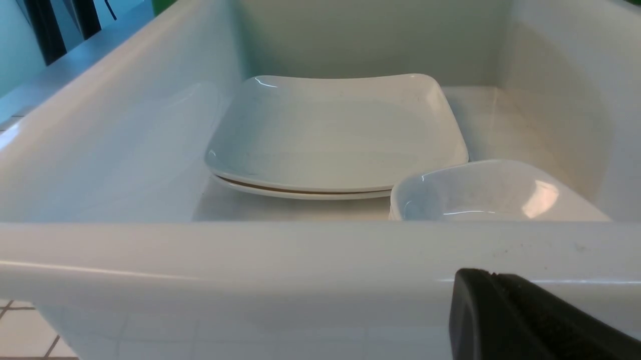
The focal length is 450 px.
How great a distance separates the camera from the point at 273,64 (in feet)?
1.929

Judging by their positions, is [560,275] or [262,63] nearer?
[560,275]

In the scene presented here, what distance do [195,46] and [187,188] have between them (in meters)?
0.137

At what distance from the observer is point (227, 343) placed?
0.172 m

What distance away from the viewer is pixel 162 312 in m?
0.129

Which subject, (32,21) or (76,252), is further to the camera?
(32,21)

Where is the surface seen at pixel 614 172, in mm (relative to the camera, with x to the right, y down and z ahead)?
(226, -10, 351)

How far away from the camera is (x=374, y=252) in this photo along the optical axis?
0.423 ft

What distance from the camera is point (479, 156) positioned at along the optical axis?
449mm

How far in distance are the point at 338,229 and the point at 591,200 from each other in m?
0.330

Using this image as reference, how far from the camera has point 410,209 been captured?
0.951 feet

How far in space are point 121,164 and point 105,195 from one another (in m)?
0.028

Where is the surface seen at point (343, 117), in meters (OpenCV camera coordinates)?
(0.024, -0.076, 0.501)

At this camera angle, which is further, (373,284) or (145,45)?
(145,45)

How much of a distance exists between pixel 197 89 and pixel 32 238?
0.296m

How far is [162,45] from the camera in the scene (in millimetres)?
355

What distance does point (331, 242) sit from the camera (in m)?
0.132

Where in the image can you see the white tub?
(251, 260)
